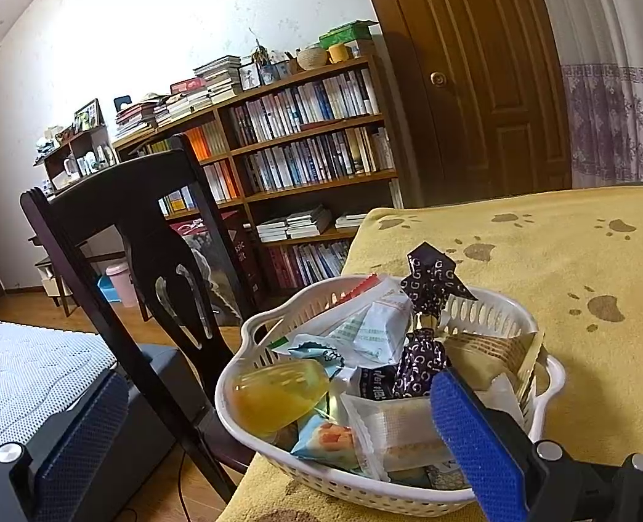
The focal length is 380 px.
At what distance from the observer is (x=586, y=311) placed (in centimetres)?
28.6

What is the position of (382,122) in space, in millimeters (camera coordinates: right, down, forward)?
(282, -615, 1611)

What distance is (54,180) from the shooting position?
255.7 centimetres

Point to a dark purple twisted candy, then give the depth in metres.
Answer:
(422, 350), 0.178 metres

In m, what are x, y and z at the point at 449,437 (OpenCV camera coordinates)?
(0.039, 0.052, 0.099)

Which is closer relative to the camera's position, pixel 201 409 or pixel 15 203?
pixel 201 409

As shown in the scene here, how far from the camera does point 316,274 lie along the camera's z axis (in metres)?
2.073

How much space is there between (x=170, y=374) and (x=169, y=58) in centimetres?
184.8

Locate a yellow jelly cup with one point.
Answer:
(277, 396)

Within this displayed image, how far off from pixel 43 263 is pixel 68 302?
471mm

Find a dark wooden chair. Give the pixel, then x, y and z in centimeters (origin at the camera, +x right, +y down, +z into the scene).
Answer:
(132, 245), at (-33.7, -2.8, 62.2)

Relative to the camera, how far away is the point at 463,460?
0.089m

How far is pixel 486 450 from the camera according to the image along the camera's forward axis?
0.256 ft

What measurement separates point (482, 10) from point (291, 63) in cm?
96.5

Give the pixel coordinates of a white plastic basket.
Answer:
[342,485]

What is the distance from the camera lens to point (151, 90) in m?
2.082

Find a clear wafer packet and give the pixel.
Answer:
(397, 433)

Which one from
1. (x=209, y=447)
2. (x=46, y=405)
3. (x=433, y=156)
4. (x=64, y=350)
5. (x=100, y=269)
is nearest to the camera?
(x=209, y=447)

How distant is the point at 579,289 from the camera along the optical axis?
31.6cm

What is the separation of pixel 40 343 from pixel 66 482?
5.631ft

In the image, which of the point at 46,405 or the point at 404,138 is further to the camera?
the point at 404,138

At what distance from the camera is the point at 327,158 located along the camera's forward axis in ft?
5.840
